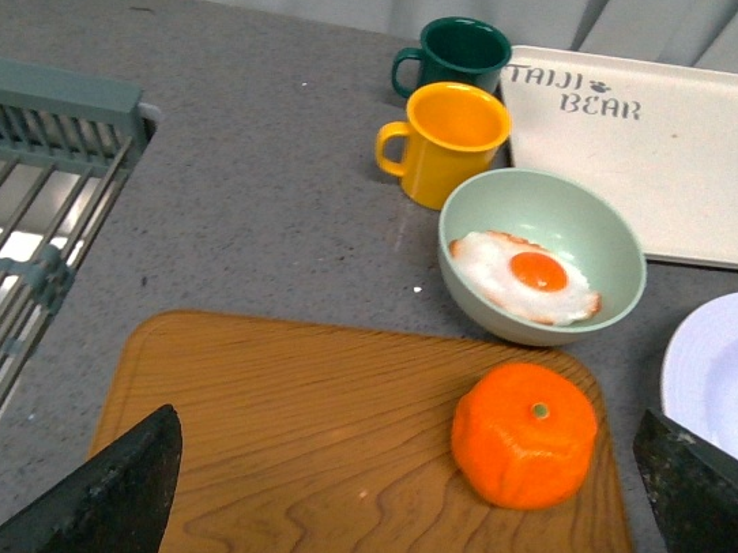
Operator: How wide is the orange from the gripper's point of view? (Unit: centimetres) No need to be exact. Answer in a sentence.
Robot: The orange has a width of 7 centimetres.
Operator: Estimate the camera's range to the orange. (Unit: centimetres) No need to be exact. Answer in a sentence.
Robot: From where the picture was taken, the orange is about 26 centimetres away.
